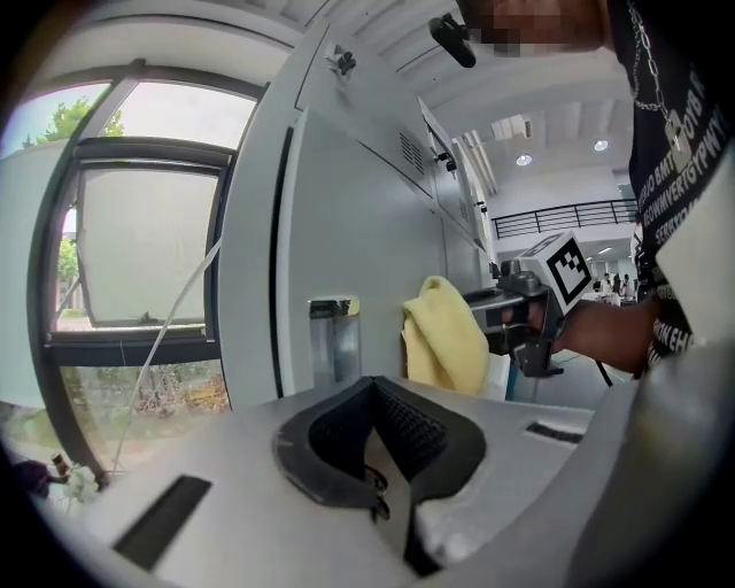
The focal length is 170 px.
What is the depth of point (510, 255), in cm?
493.5
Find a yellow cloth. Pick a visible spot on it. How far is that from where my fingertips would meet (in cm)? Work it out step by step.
Where the fingertips would meet: at (380, 372), depth ≈ 11.0 cm
Yellow cloth: at (448, 354), depth ≈ 15.0 cm
Forward = object depth − fingertip depth = 15.0 − 11.0 = 4.0 cm
Right of the fingertips ≈ 6.7 cm
Down from the fingertips ≈ 0.5 cm
Total distance = √(forward² + right² + down²) = √(4.0² + 6.7² + 0.5²) = 7.8 cm
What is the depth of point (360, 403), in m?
0.088
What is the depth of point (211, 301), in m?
0.544
